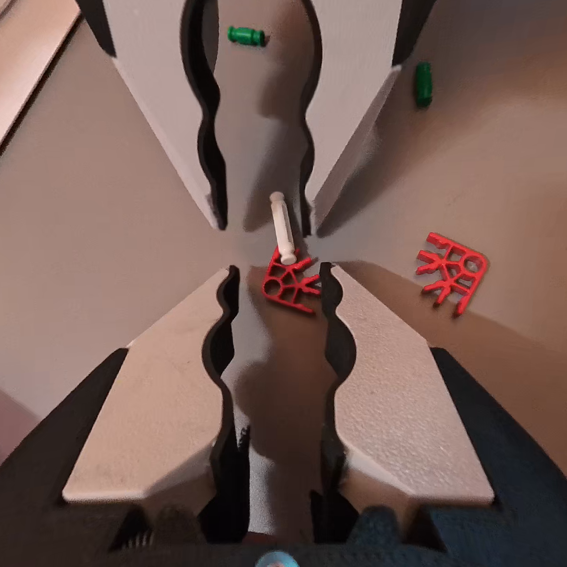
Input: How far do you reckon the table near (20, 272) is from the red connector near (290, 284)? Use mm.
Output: about 130 mm
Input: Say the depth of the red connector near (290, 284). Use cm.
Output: about 15.8 cm
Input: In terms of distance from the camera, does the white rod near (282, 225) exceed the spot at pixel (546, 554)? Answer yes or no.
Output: yes
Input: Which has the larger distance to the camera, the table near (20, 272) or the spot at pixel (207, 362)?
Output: the table near (20, 272)
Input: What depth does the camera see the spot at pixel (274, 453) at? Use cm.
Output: about 14.2 cm
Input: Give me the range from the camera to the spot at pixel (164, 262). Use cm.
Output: about 17.1 cm
